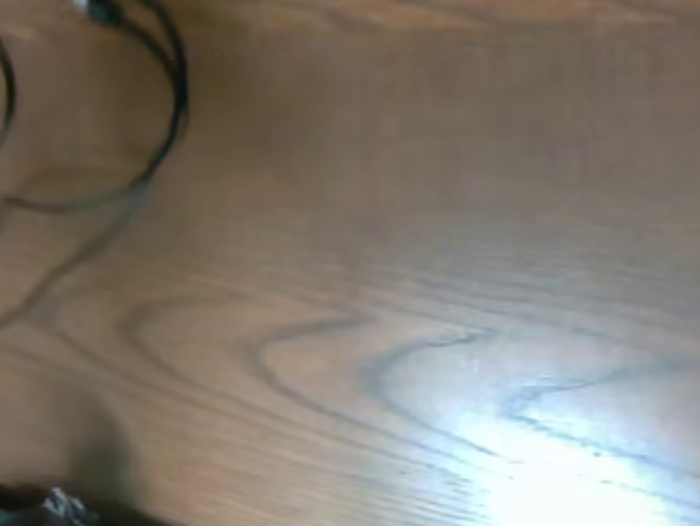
**Question:** Depth of the surface at (571, 350) from the viewer? Roughly is fine.
**Answer:** 40cm

**Question:** Say which is nearer to the lens: the surface at (543, 210) or the surface at (154, 320).
**Answer:** the surface at (543, 210)

**Question:** The surface at (87, 115) farther than the surface at (692, 421) by? Roughly is fine.
**Answer:** 18cm

**Question:** Camera-to-surface at (612, 427) range? Roughly is fine.
**Answer:** 39cm

**Question:** Is the surface at (492, 246) out past 20cm from the camera?
**Answer:** yes

